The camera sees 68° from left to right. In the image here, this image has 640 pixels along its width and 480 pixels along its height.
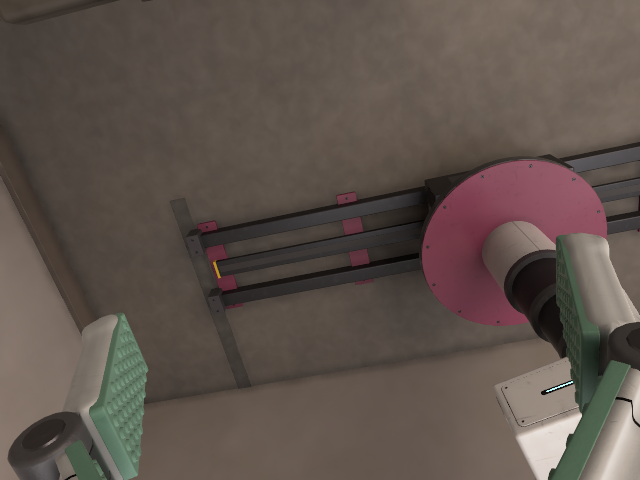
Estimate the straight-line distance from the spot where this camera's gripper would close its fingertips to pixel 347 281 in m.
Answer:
1.377

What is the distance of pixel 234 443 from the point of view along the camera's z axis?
151.4 cm

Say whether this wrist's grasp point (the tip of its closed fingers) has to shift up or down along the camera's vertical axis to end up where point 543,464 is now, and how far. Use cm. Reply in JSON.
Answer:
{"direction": "down", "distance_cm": 27.4}

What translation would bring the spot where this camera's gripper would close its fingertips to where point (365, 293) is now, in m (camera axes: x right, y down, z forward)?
(0.147, 0.157, 1.433)

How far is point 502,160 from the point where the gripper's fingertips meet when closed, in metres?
1.112

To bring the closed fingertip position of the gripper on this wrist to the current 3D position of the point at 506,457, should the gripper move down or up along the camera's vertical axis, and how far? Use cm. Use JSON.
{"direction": "down", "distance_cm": 55.3}

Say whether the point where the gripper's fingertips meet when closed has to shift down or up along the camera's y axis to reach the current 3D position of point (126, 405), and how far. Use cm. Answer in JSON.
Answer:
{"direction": "down", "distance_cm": 2.4}

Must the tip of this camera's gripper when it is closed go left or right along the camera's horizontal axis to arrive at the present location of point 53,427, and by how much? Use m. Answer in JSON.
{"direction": "left", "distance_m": 0.067}

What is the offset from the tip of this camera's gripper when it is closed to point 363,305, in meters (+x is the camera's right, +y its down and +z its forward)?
(0.142, 0.200, 1.451)

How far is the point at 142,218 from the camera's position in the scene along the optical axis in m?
1.496

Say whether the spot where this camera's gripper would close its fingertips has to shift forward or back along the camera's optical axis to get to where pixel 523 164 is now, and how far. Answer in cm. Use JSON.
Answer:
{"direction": "forward", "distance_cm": 98.4}

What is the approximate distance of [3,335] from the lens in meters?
1.265

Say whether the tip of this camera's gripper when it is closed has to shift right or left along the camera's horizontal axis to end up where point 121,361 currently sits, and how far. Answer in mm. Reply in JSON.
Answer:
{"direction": "left", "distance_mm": 64}

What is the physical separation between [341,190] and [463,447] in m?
0.808

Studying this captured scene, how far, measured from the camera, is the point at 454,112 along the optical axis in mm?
1347

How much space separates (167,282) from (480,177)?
104.1 centimetres

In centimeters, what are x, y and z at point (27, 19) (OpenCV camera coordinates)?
(-34.8, -26.2, 56.4)

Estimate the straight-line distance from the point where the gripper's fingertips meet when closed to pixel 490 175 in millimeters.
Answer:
1091

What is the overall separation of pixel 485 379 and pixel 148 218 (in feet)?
3.905

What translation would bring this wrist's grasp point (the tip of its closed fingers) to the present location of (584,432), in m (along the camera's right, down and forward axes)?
(0.039, 0.011, -0.076)
